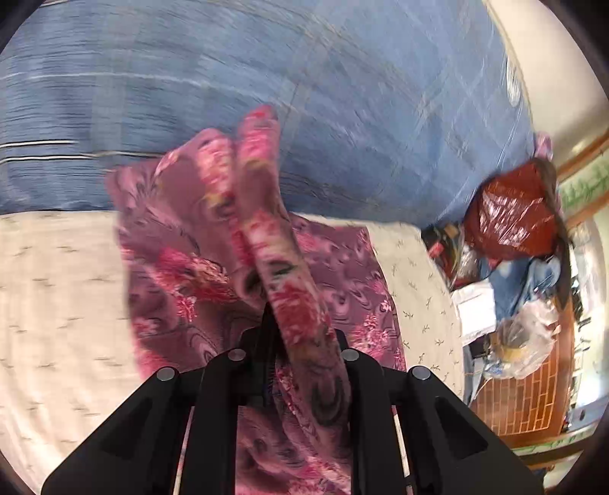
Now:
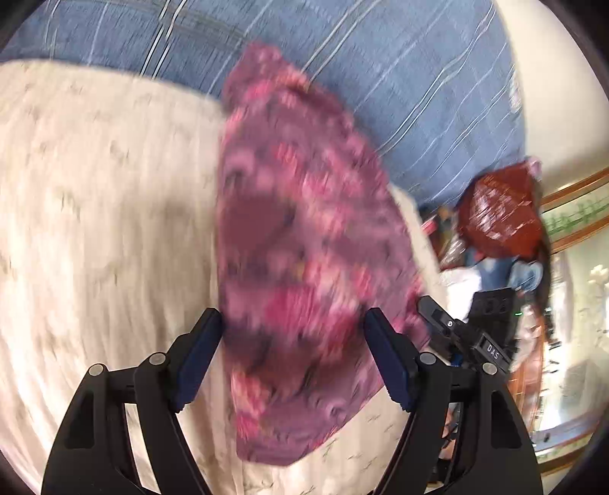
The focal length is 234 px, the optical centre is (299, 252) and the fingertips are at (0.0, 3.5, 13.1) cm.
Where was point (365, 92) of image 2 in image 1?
[337, 162]
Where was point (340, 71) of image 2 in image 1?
[303, 151]
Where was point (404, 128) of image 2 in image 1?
[392, 178]
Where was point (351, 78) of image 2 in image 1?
[318, 152]
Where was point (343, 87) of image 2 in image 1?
[312, 164]
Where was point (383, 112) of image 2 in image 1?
[363, 172]
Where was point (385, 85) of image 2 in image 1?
[360, 146]
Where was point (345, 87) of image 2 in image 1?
[313, 163]
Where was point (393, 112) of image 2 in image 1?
[375, 168]
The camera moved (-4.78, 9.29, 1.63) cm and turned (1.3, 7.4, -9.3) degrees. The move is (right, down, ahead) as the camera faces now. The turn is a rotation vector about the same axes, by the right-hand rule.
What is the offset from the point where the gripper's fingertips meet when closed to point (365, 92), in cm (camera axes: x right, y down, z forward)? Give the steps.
In image 1: (337, 162)
Lens distortion: too large to triangulate
Depth by eye ≈ 19.9 cm
Right of the camera ≈ 7.0 cm
Down from the camera ≈ -17.0 cm
From the fingertips = (right, down, depth) - fingertips = (7.0, -17.0, 19.9) - (0.0, 3.5, 13.1) = (7.0, -20.5, 6.8) cm
Between the fingers? no
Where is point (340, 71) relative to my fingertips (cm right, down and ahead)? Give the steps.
In image 1: (303, 151)
Lens distortion: too large to triangulate
Depth by eye ≈ 17.7 cm
Right of the camera ≈ 4.0 cm
Down from the camera ≈ -17.8 cm
From the fingertips = (right, down, depth) - fingertips = (4.0, -17.8, 17.7) - (0.0, 3.5, 13.1) = (4.0, -21.3, 4.6) cm
Between the fingers? no
